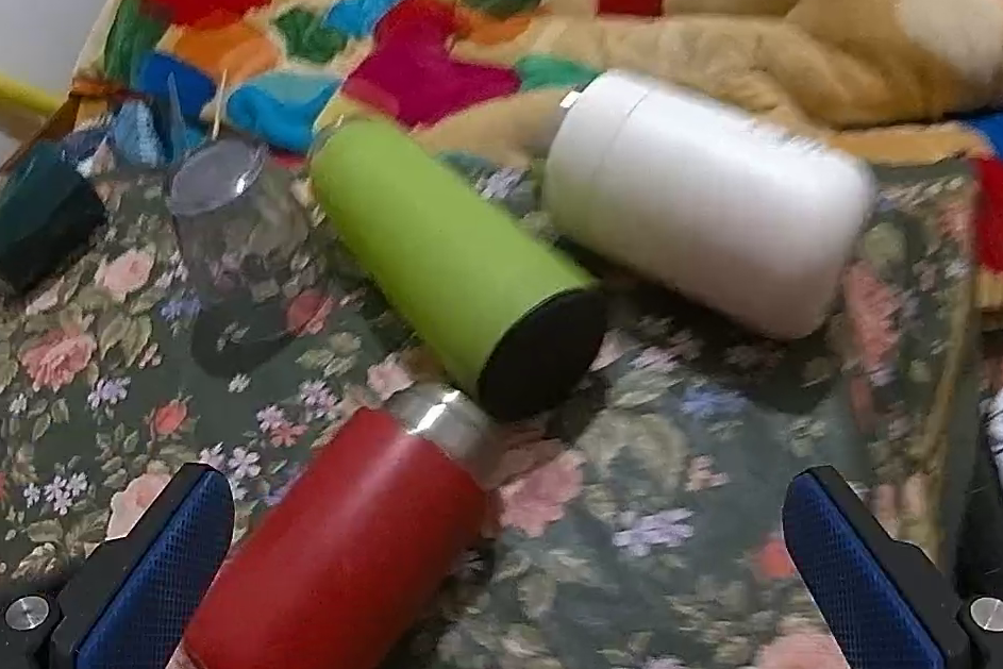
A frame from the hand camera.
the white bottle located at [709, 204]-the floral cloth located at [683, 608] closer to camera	the floral cloth
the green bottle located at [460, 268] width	6 cm
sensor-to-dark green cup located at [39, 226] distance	35 cm
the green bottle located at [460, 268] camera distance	25 cm
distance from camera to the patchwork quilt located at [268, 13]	75 cm
